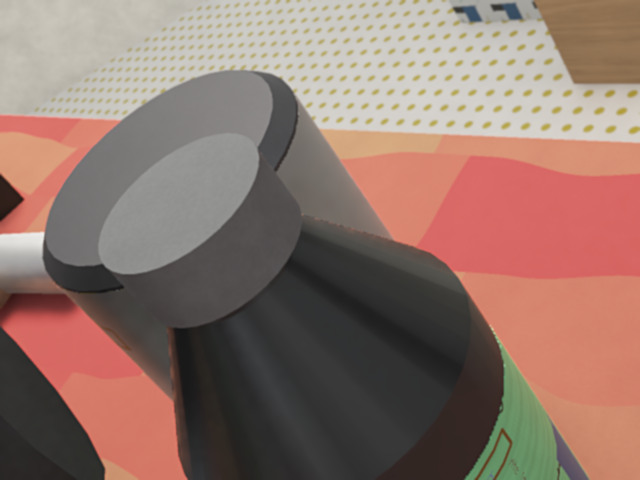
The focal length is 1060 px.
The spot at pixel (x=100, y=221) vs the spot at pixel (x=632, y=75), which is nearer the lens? the spot at pixel (x=100, y=221)
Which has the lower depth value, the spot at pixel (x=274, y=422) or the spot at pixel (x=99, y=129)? the spot at pixel (x=274, y=422)
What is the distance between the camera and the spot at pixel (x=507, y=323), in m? 0.316 m
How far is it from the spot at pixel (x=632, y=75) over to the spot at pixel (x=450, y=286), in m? 1.441 m
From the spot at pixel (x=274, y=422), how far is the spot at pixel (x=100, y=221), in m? 0.100 m
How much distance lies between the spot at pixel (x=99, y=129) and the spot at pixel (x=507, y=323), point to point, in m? 0.315 m
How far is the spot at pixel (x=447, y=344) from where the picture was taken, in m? 0.172 m
